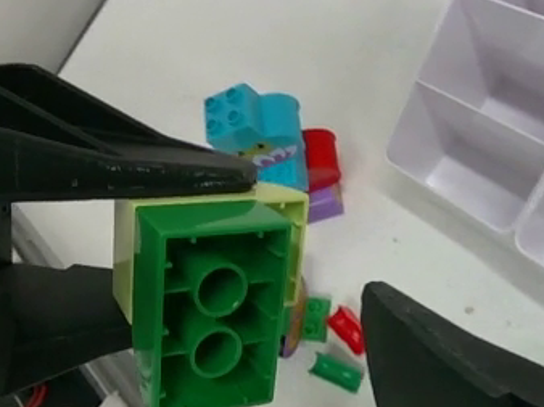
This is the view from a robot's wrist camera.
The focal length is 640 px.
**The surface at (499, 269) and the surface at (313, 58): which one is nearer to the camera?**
The surface at (499, 269).

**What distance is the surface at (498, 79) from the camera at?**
Approximately 45.0 cm.

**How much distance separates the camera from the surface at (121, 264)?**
Approximately 16.0 cm.

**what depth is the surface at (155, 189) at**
Approximately 15.1 cm.

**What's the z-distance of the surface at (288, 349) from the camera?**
Approximately 45.4 cm.

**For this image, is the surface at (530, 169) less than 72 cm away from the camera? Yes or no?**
Yes.

